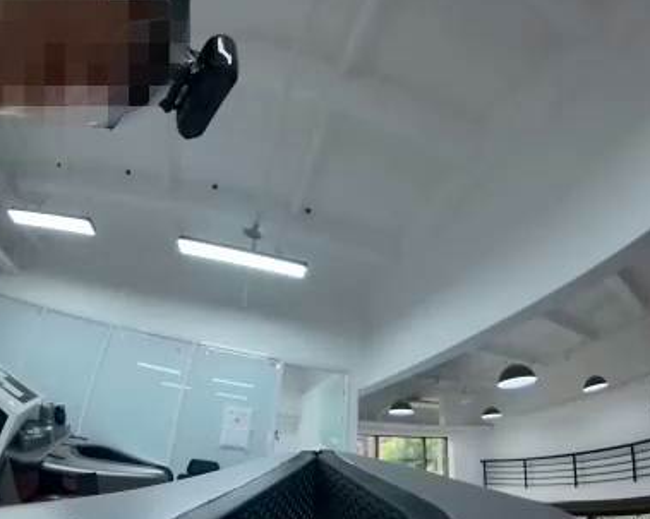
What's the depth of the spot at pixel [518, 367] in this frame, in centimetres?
272.1 centimetres.

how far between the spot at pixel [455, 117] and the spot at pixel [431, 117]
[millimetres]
~215 millimetres

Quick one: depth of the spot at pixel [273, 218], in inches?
I'd estimate 124.3 inches.

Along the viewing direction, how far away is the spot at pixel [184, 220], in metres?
Maybe 3.163 metres.

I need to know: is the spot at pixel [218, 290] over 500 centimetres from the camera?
No.

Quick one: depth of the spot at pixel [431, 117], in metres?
Roughly 2.191 metres from the viewpoint.

